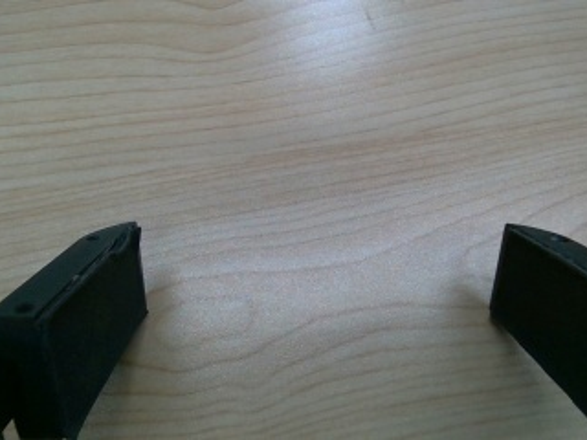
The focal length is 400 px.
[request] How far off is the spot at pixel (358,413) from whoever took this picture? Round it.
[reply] 9 centimeters.
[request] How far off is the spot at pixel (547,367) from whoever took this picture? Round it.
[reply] 8 centimeters.
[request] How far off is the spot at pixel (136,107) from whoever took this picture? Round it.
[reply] 13 centimeters.
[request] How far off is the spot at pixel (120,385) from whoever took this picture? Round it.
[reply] 9 centimeters.
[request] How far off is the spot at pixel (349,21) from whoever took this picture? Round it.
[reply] 15 centimeters.
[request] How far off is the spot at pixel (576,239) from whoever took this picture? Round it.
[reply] 11 centimeters.
